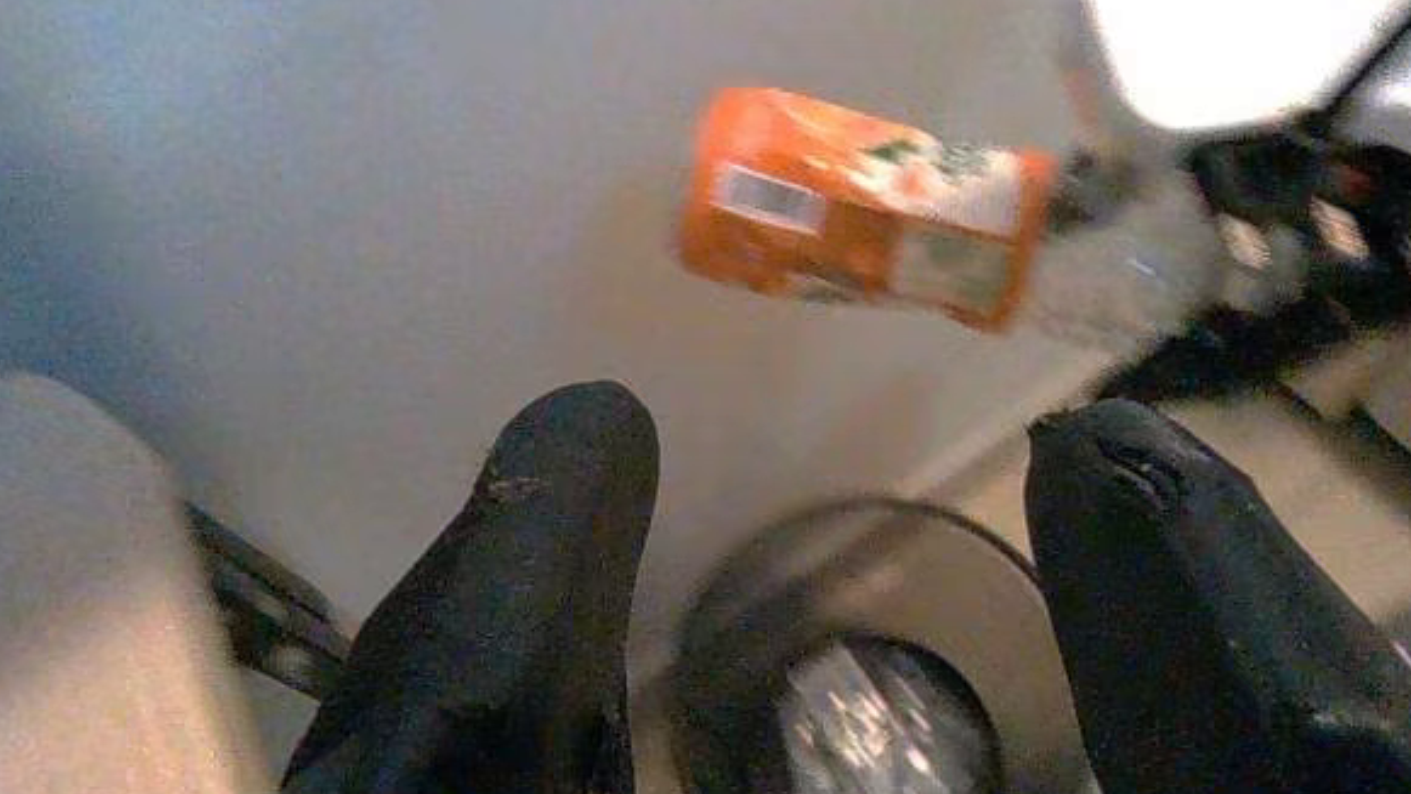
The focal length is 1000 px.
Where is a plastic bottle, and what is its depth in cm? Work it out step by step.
Pixel: (826, 202)
Edges: (692, 175), (1219, 281)
Size in pixels = √((1219 − 692)² + (281 − 175)²) = 538 px
Real size ≈ 12.9 cm
Depth = focal length × real size ÷ size in pixels = 1000 × 12.9 ÷ 538 = 24.0 cm
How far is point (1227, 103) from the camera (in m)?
0.176
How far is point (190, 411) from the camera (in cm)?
34.2
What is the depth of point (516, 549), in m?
0.071
